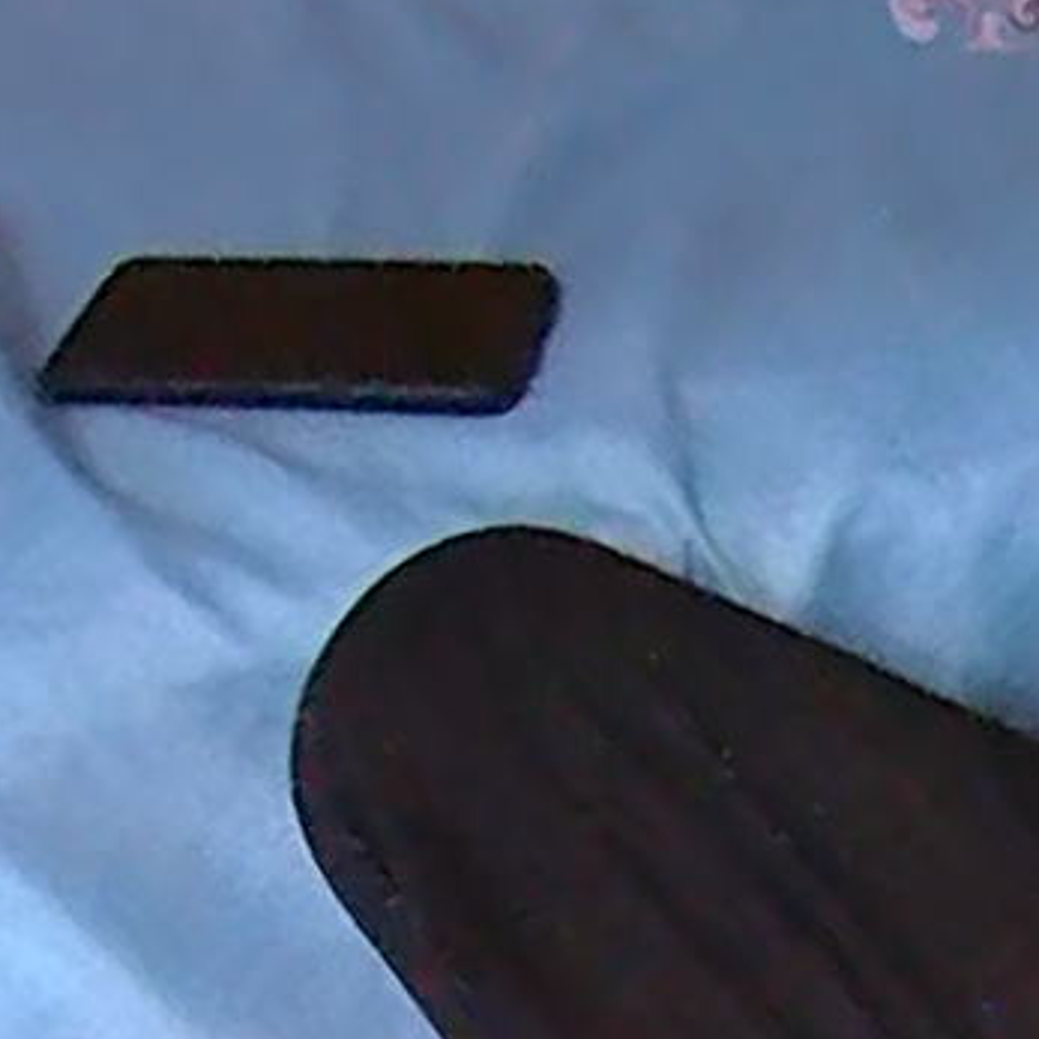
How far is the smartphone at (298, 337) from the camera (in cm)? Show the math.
Opposite edges: (67, 330), (549, 340)
Physical size parallel to the image plane ≈ 15.1 cm
Size in the image = √((549 - 67)² + (340 - 330)²) = 482 px
Focal length ≈ 1880 px
Distance = focal length × physical size / size in the image = 1880 × 15.1 / 482 = 58.9 cm
